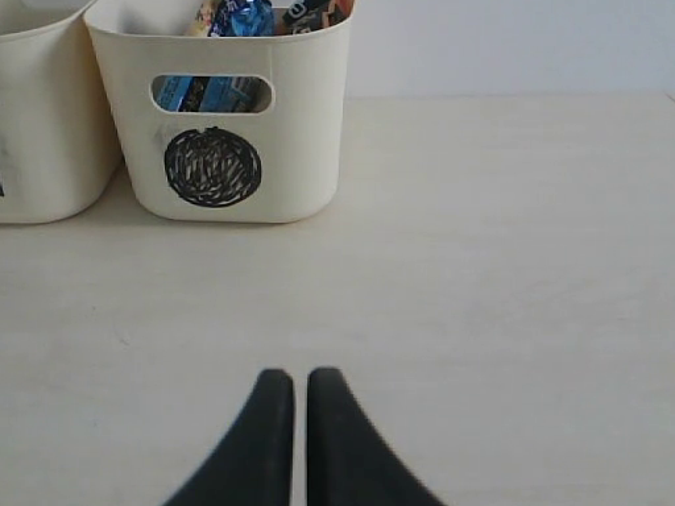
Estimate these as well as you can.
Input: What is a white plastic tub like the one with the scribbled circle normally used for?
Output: It is normally used for storing and carrying loose items.
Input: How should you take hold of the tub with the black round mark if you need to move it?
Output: Grip its rim and keep it upright.
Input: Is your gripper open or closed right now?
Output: Your gripper is closed, or very nearly so.
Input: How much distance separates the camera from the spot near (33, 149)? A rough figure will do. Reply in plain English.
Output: Looks like 43 centimetres.
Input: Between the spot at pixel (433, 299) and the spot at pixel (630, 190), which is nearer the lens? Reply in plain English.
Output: The spot at pixel (433, 299) is the nearer one.
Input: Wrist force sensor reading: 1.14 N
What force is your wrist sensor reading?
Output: Your wrist force sensor is reading 1.14 N.
